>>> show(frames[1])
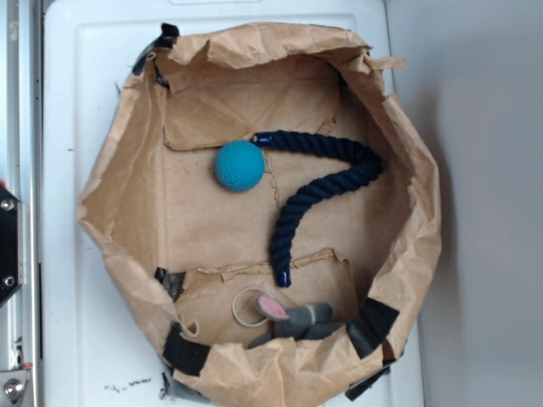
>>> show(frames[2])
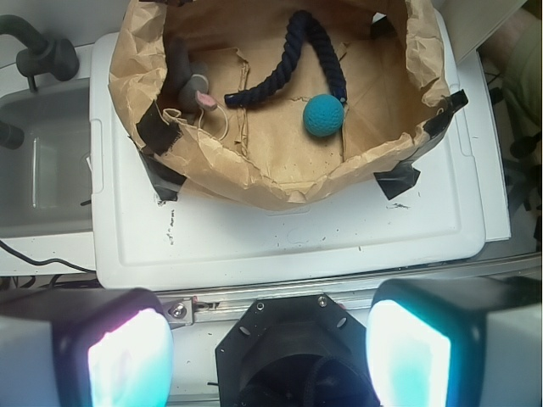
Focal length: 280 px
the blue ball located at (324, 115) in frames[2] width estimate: 0.039 metres
